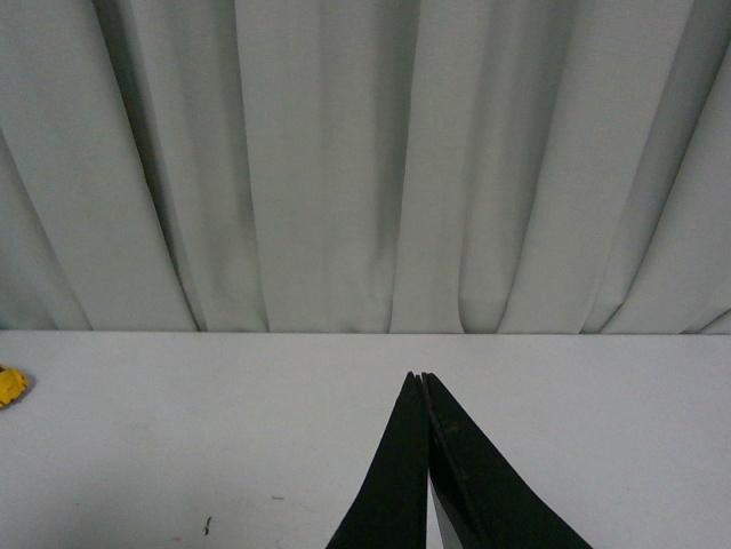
Prompt: What distance is there between the spot at pixel 205,412 and the spot at pixel 515,249?
Options: 0.206 metres | 0.068 metres | 0.119 metres | 0.357 metres
Response: 0.357 metres

Prompt: Does the camera see the spot at pixel 652,264 from a shorter distance than the spot at pixel 620,109?
Options: Yes | No
Response: No

Prompt: depth of the spot at pixel 267,124
Options: 0.393 metres | 1.090 metres | 0.654 metres | 0.236 metres
Response: 0.393 metres

Prompt: Depth of the spot at pixel 267,347 from the viewer?
Options: 0.530 metres | 1.177 metres | 0.790 metres
Response: 0.530 metres

Prompt: depth from camera for the spot at pixel 205,412
Options: 0.283 metres | 0.445 metres
Response: 0.445 metres

